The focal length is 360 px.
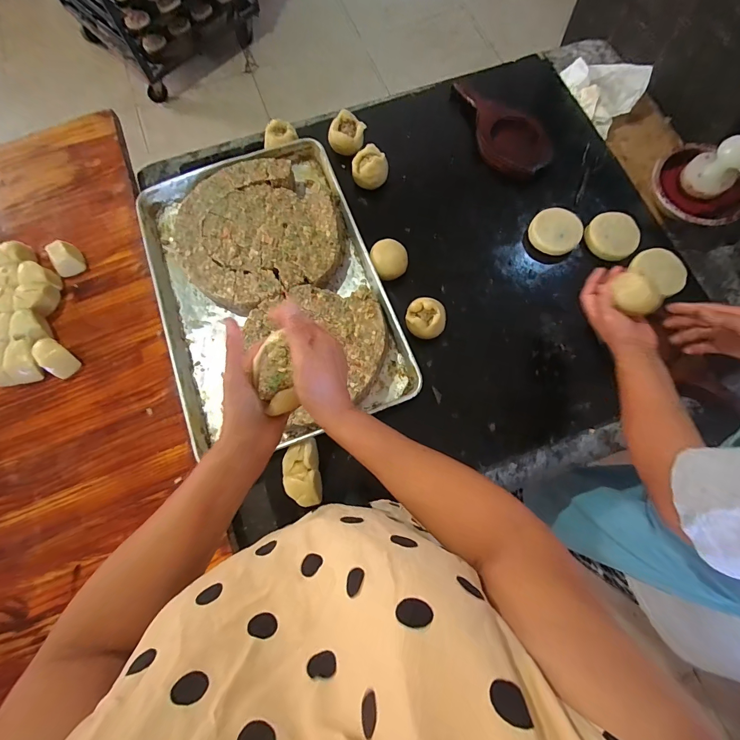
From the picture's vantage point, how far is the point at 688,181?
0.710 metres

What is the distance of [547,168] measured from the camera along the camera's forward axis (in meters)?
0.790

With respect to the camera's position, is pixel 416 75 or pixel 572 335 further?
pixel 416 75

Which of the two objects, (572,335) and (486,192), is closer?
(572,335)

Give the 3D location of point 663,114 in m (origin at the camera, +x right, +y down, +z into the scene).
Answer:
(0.682, -0.593, 0.845)

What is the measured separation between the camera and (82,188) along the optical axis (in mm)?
769

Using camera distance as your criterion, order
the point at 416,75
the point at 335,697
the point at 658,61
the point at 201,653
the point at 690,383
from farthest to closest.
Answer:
the point at 416,75 → the point at 658,61 → the point at 690,383 → the point at 201,653 → the point at 335,697

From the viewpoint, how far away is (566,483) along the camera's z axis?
870 mm

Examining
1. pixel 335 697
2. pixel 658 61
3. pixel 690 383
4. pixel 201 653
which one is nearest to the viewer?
pixel 335 697

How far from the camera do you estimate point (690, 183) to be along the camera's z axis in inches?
27.86

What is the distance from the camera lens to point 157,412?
64.3cm

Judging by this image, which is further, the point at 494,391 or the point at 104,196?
the point at 104,196

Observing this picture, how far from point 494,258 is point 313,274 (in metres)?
0.369

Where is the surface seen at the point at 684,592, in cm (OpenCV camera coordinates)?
(42.5, 30.1, 49.3)

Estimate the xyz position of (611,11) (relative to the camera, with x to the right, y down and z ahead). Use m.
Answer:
(0.603, -0.895, 0.909)

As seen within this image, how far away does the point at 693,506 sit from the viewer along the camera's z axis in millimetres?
369

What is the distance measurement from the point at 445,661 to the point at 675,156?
999 mm

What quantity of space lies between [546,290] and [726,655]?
590mm

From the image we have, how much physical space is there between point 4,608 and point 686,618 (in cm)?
99.9

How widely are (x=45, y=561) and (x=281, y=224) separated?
691 millimetres

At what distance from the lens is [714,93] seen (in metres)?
0.764

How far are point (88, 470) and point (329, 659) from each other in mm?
598

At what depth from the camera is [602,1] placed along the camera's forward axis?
36.30 inches
